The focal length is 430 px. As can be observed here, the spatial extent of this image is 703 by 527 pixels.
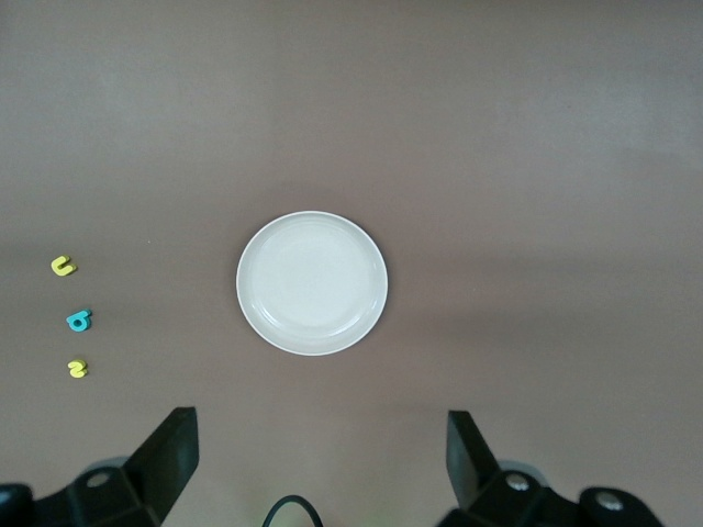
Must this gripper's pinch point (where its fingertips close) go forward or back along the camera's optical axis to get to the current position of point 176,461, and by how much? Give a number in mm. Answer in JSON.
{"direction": "back", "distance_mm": 32}

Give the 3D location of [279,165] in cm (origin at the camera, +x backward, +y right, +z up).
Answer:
(-54.7, -9.6, 12.9)

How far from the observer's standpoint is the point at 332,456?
64.9cm

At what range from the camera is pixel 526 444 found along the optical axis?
0.648 metres

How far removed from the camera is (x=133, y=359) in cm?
60.6

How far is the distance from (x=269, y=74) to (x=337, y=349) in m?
0.368

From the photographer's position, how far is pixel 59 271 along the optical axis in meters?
0.565

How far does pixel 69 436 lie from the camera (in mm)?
632

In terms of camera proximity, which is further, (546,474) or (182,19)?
(546,474)

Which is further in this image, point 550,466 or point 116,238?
point 550,466

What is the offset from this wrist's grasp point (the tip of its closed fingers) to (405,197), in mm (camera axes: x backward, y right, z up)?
(-397, 79, 150)

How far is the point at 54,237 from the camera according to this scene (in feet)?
1.842

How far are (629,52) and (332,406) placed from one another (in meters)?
0.616

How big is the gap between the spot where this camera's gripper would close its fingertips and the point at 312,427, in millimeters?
511

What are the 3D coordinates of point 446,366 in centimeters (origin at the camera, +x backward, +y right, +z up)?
(-61.8, 13.4, -14.7)

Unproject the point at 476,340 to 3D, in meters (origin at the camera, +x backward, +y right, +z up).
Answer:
(-0.610, 0.175, -0.109)

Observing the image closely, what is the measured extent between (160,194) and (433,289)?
385mm

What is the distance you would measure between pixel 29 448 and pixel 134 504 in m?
0.725

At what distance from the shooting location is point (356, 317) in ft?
1.936

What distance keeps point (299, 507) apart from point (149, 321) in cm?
37.4

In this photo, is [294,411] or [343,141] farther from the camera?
[294,411]

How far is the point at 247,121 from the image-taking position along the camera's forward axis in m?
0.533

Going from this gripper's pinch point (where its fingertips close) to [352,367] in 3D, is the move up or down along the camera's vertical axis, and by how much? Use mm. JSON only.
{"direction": "down", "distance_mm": 88}

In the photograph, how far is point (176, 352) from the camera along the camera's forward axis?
60.6cm

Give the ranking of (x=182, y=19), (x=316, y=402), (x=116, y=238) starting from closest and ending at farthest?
(x=182, y=19) → (x=116, y=238) → (x=316, y=402)

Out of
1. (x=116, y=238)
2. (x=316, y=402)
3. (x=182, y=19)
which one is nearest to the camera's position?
(x=182, y=19)

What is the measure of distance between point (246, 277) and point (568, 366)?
0.480 m
